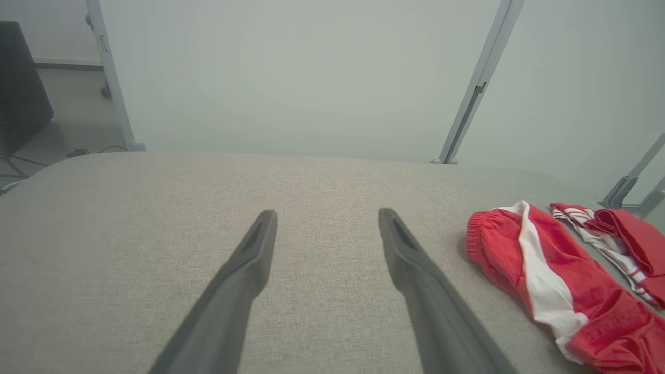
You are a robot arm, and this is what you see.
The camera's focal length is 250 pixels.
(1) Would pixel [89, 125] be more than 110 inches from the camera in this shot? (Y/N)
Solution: N
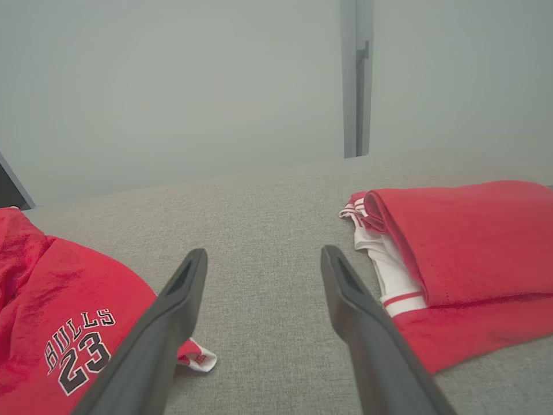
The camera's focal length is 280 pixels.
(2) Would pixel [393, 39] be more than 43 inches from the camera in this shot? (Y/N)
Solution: N
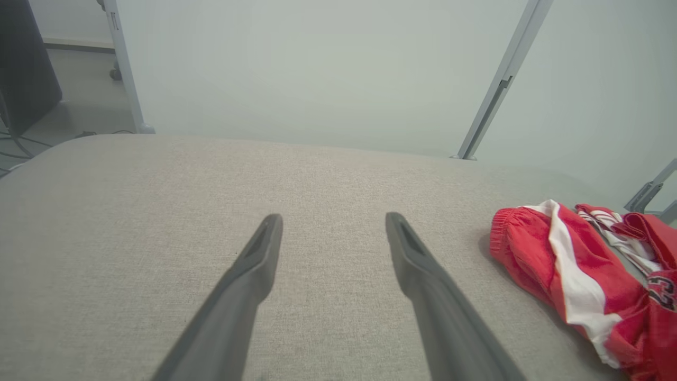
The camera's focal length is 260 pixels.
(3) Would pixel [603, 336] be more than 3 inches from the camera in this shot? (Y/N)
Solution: Y
